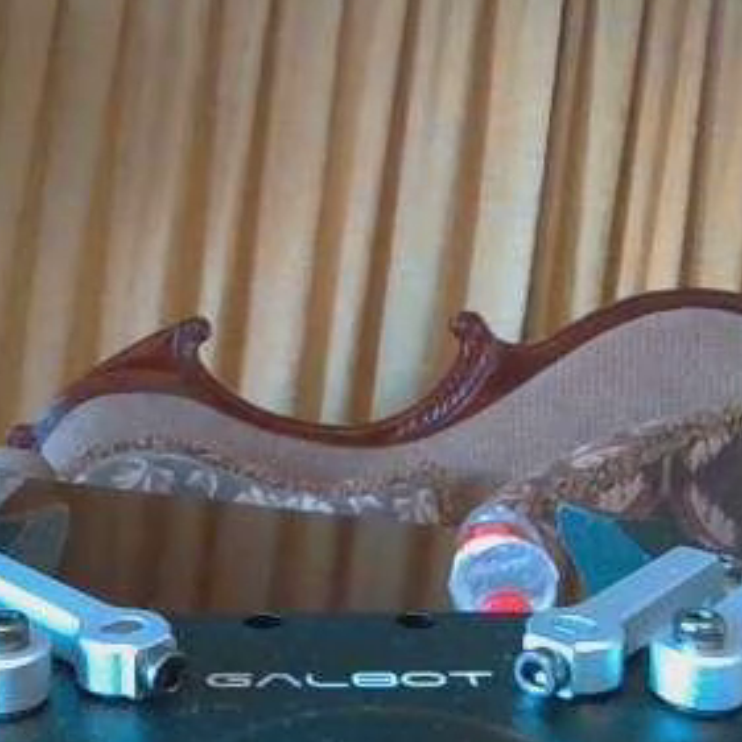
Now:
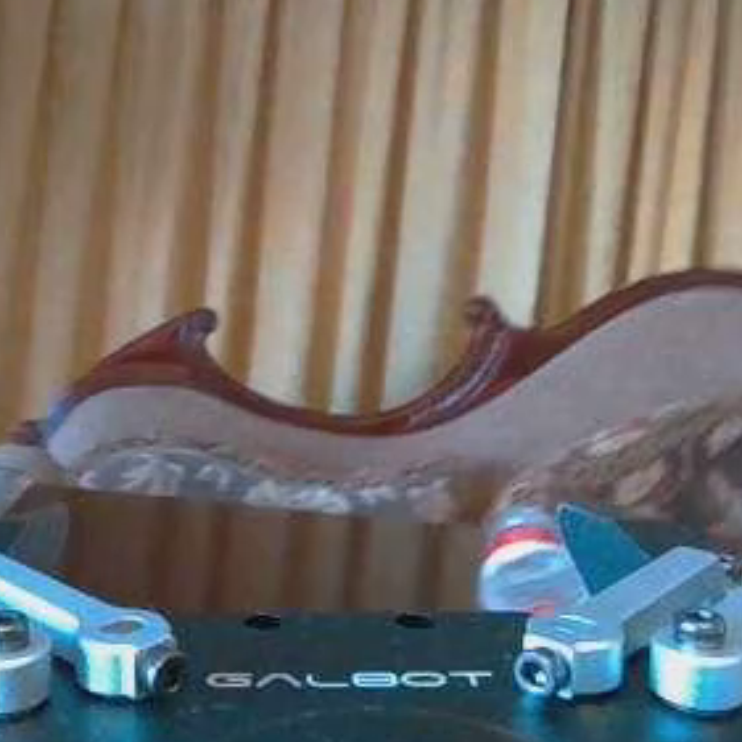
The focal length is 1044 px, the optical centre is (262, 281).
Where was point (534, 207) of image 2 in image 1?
[524, 225]
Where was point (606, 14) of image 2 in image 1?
[597, 38]
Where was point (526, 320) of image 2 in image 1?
[513, 336]
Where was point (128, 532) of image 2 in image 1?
[118, 524]
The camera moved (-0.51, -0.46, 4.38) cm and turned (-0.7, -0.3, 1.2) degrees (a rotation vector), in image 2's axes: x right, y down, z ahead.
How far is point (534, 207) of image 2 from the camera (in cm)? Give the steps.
Match in image 1: (524, 225)
Lens distortion: small
Corrected for the turn = (524, 225) rotated by (0.7, 0.3, -1.2) degrees = (529, 207)
Disparity in x = 529 − 534 = -5 px, too small to triangulate
Estimated depth ≈ 257.8 cm
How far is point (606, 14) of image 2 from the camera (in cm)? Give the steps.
Match in image 1: (597, 38)
Lens distortion: small
Corrected for the turn = (597, 38) rotated by (0.7, 0.3, -1.2) degrees = (599, 17)
Disparity in x = 599 − 606 = -7 px, too small to triangulate
Estimated depth ≈ 264.3 cm
